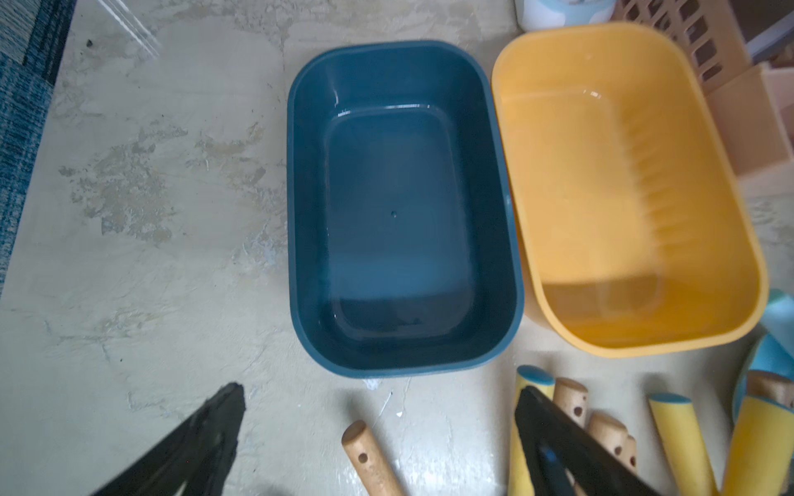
If the camera swivels sideways, in which direction, left or right, is the yellow box @ (643,259) lost before it is ever centred?
A: left B: right
-> A
Does a leftward nudge carry the yellow box @ (643,259) toward the centre or away from the centre of the image?
A: away from the centre B: toward the centre
-> B
